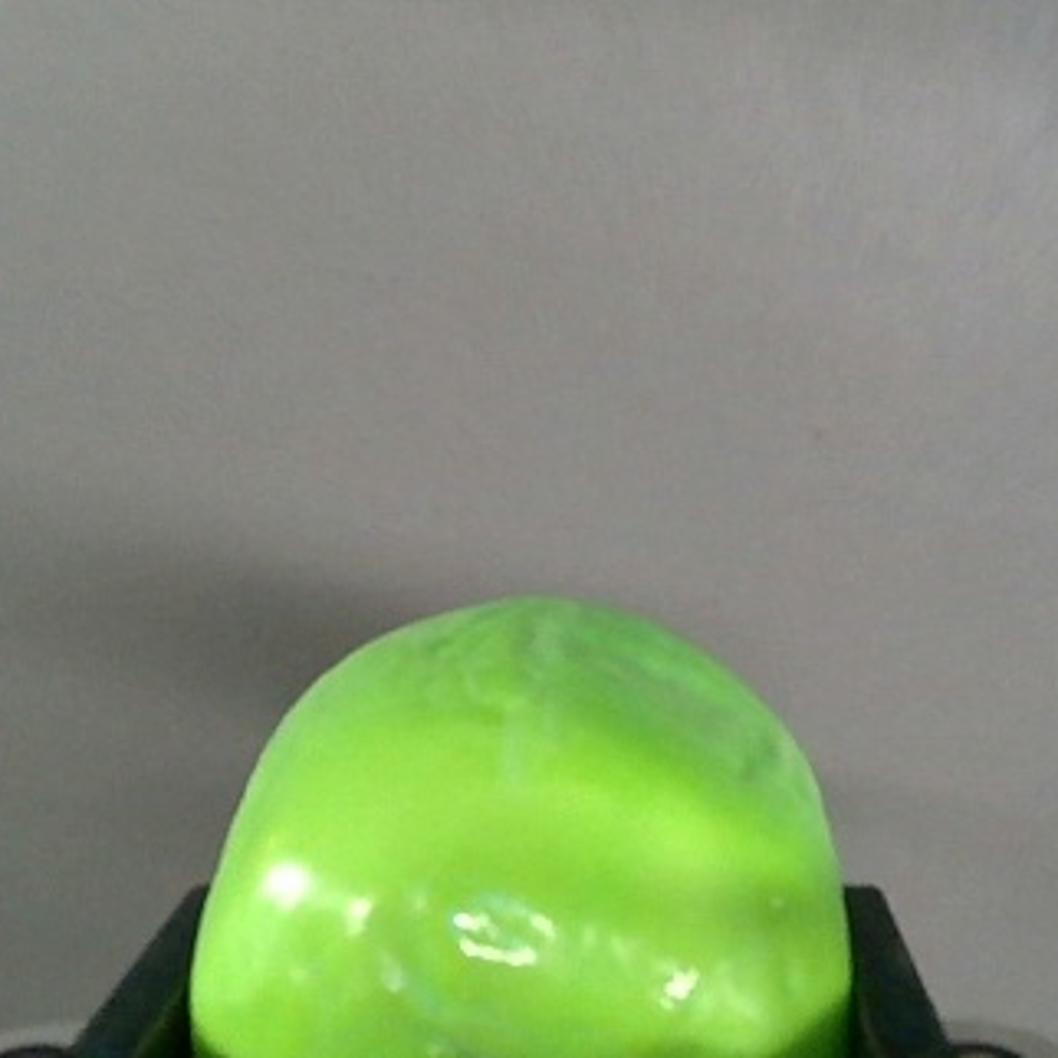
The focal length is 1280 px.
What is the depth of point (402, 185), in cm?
35.8
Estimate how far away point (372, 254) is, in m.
0.361
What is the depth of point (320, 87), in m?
0.356
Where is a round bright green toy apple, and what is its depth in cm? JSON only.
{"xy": [524, 961], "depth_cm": 11.5}
